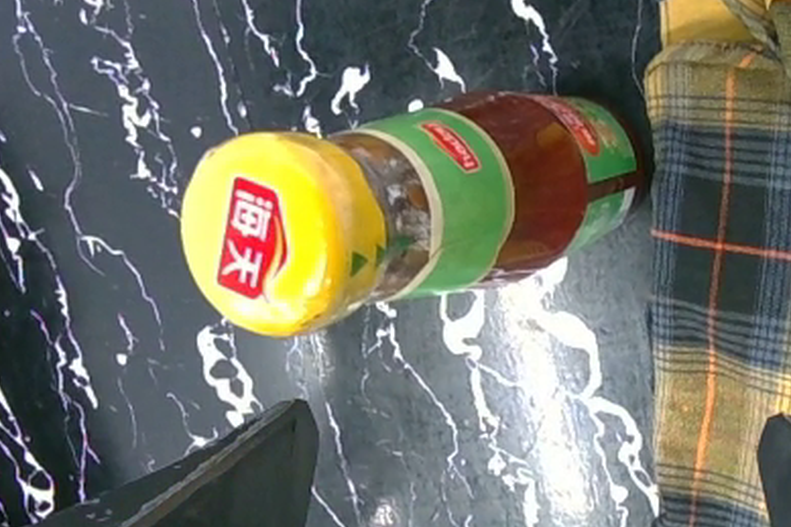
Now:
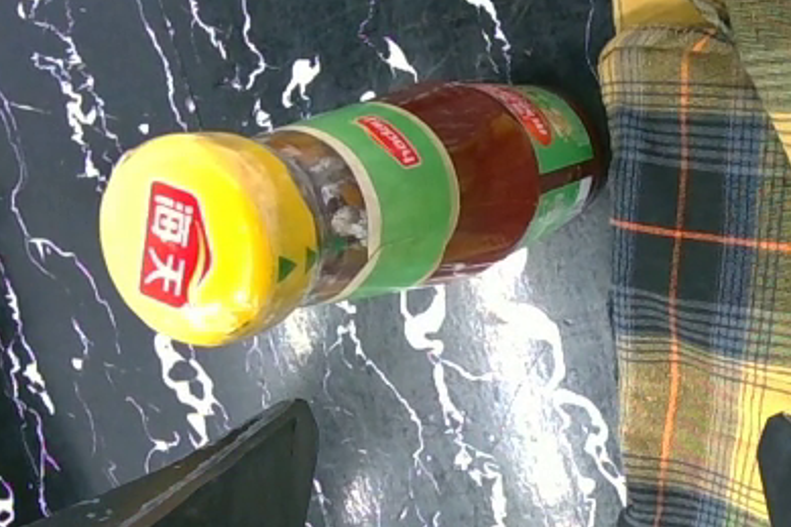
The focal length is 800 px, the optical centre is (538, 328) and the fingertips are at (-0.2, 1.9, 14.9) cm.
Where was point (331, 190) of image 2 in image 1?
[397, 190]
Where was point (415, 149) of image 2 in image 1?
[475, 154]
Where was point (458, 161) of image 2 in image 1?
[513, 168]
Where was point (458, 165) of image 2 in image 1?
[513, 172]
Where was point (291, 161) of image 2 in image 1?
[363, 162]
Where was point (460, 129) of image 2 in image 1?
[510, 138]
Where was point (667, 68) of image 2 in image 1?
[713, 83]
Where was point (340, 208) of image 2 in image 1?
[406, 208]
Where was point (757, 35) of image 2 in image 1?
out of view
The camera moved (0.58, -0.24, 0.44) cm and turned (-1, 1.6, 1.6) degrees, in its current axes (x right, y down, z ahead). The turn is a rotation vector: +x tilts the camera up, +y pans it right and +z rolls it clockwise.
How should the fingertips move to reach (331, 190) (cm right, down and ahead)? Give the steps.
In image 1: (397, 190)
Lens distortion: small
Corrected for the turn = (397, 190) rotated by (1, -1.6, -1.6) degrees = (369, 179)
Disparity in x = 369 - 331 = 38 px
Pixels from centre = 369 - 538 = -169 px
Depth = (focal length * move right - pixels from centre * move ahead) / disparity = (800 * 0.58 - (-169) * 0.44) / 38 = (464 - (-74.36)) / 38 = 538.36 / 38 = 14.2 cm
Right of the camera = (x - centre x) * depth / focal length = (331 - 538) * 14.2 / 800 = -3.7 cm
Down from the camera = (y - centre y) * depth / focal length = (190 - 328) * 14.2 / 800 = -2.4 cm
From the fingertips = (right, down, depth) - fingertips = (-3.7, -2.4, 14.2) - (-0.2, 1.9, 14.9) = (-3.5, -4.3, -0.7) cm
Would the fingertips close on that exact spot? no
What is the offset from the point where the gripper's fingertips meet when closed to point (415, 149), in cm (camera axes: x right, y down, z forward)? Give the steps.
In image 1: (475, 154)
Lens distortion: small
Corrected for the turn = (475, 154) rotated by (1, -1.6, -1.6) degrees = (447, 141)
Disparity in x = 447 - 415 = 32 px
Pixels from centre = 447 - 538 = -91 px
Depth = (focal length * move right - pixels from centre * move ahead) / disparity = (800 * 0.58 - (-91) * 0.44) / 32 = (464 - (-40.04)) / 32 = 504.04 / 32 = 15.8 cm
Right of the camera = (x - centre x) * depth / focal length = (415 - 538) * 15.8 / 800 = -2.4 cm
Down from the camera = (y - centre y) * depth / focal length = (149 - 328) * 15.8 / 800 = -3.5 cm
From the fingertips = (right, down, depth) - fingertips = (-2.4, -3.5, 15.8) - (-0.2, 1.9, 14.9) = (-2.2, -5.4, 0.9) cm
Would the fingertips close on that exact spot? no
